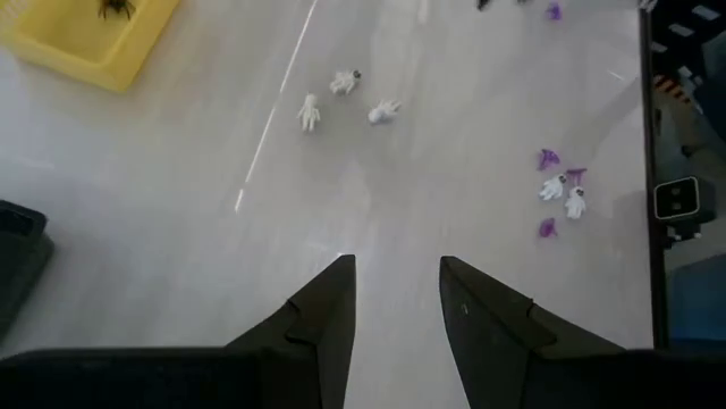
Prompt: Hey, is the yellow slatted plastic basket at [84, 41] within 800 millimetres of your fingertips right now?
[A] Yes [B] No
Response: A

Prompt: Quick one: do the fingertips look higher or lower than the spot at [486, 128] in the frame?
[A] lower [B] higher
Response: A

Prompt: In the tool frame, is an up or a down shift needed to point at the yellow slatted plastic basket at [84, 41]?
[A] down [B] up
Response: B

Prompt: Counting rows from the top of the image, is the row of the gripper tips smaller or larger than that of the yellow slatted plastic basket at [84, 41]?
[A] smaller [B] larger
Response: B

